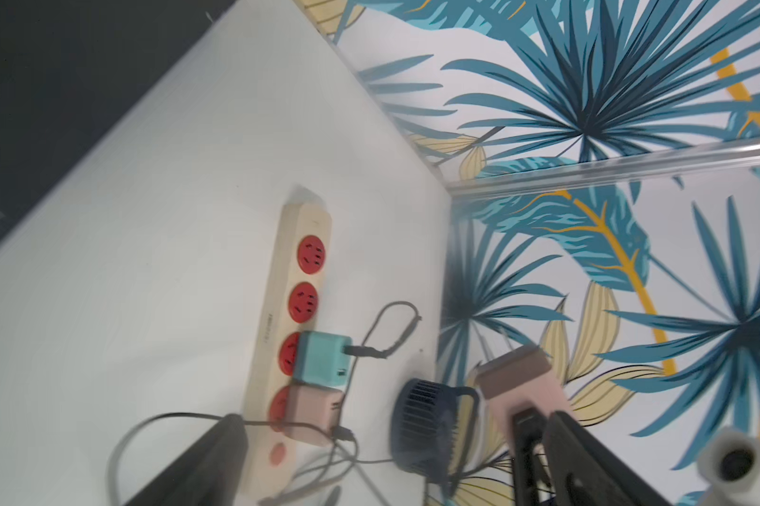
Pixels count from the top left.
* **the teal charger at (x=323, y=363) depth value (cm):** 28
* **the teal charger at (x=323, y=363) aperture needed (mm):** 50
